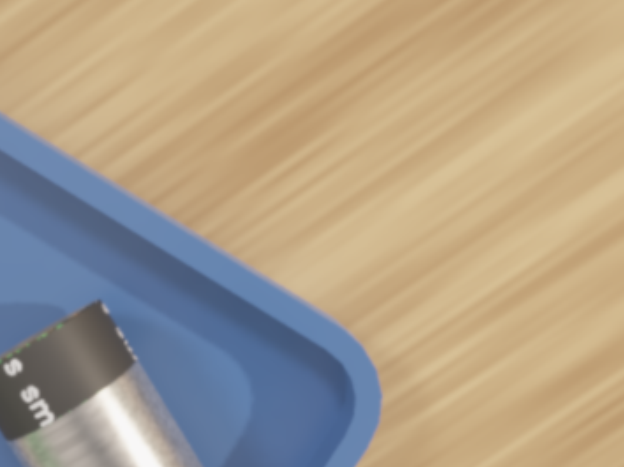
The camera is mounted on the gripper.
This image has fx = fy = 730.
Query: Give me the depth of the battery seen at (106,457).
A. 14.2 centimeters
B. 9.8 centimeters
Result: A
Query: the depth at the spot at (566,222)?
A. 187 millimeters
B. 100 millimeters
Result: A
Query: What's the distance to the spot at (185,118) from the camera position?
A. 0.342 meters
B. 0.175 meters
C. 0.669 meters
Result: B
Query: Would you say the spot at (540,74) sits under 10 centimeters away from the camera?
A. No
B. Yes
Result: A
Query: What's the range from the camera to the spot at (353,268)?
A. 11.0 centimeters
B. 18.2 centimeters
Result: B
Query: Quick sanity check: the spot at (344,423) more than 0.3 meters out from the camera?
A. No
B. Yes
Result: A
